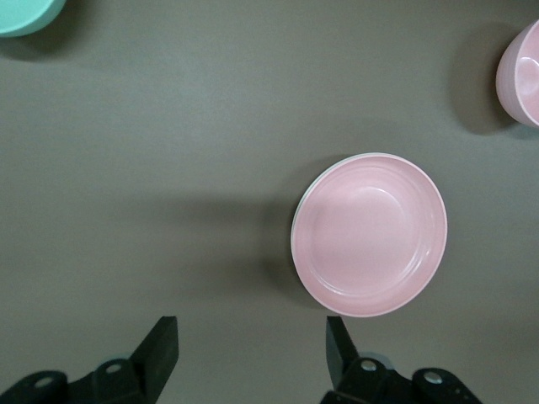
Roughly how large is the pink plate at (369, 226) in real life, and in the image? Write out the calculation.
Actual size ≈ 20.6 cm
Opposite edges: (369, 153), (369, 316)
Size in the image = 316 - 153 = 163 px
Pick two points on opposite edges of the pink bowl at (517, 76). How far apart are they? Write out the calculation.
Actual size ≈ 9.5 cm
Opposite edges: (517, 35), (517, 120)
Size in the image = 120 - 35 = 85 px
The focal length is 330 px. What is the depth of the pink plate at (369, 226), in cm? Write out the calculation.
Depth = focal length * actual size / size in the image = 330 * 20.6 / 163 = 41.7 cm
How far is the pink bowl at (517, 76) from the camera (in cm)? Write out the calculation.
Depth = focal length * actual size / size in the image = 330 * 9.5 / 85 = 36.9 cm
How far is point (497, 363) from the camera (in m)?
0.489
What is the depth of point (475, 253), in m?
0.448
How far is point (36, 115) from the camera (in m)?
0.332
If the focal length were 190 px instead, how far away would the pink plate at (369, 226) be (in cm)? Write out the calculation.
Depth = focal length * actual size / size in the image = 190 * 20.6 / 163 = 24.0 cm
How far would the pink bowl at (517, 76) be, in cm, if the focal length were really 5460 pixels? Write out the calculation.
Depth = focal length * actual size / size in the image = 5460 * 9.5 / 85 = 610.2 cm
